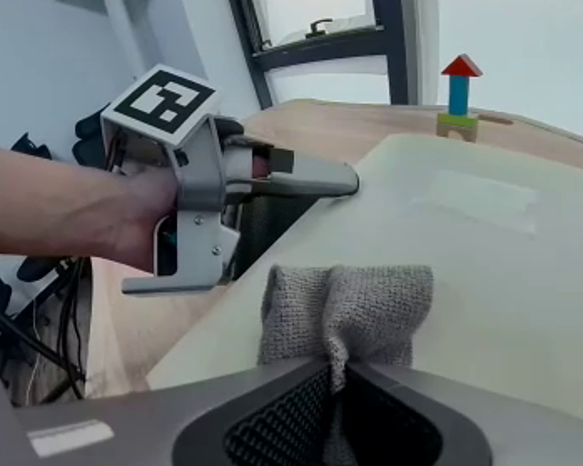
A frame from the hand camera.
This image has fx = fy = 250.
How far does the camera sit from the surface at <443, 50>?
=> roughly 634mm
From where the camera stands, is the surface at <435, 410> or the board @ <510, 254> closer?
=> the surface at <435, 410>
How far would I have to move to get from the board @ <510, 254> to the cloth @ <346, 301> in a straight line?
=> roughly 108mm
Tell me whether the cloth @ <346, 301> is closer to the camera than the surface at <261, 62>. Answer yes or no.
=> yes
